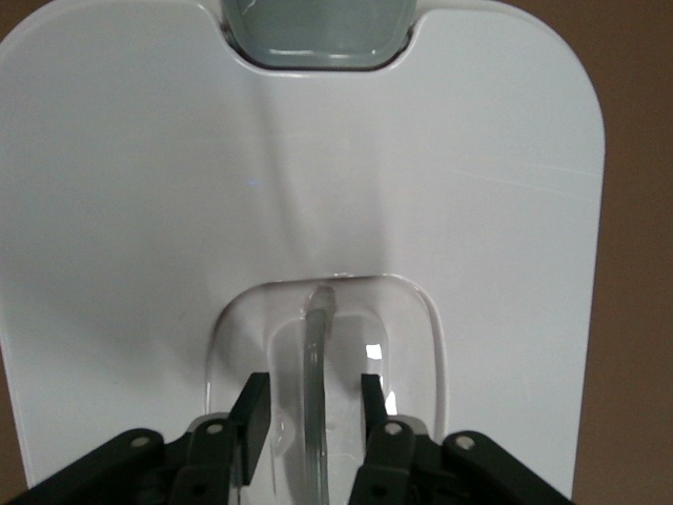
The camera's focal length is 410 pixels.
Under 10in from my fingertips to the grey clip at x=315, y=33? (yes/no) yes
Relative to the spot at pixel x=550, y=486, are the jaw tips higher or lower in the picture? higher
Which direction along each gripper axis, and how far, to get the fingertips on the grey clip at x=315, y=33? 0.1in left, 6.7in up and 2.1in forward
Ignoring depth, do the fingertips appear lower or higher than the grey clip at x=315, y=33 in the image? lower
